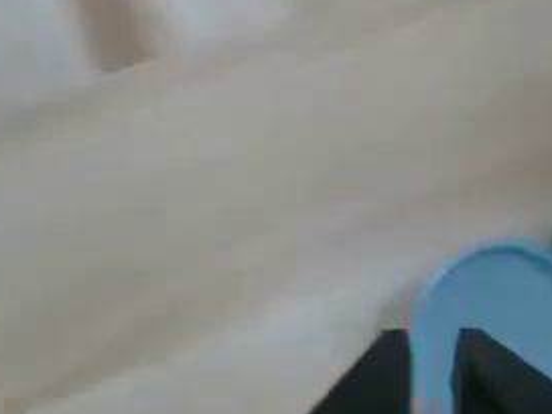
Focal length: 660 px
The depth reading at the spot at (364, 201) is 26.9 cm.
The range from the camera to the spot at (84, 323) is 24.9 cm.
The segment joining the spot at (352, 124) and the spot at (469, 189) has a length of 5.7 cm.
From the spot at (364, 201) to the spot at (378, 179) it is 1.2 cm.
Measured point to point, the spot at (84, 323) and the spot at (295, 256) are 8.1 cm apart.
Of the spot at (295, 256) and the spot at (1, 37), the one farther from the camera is the spot at (1, 37).
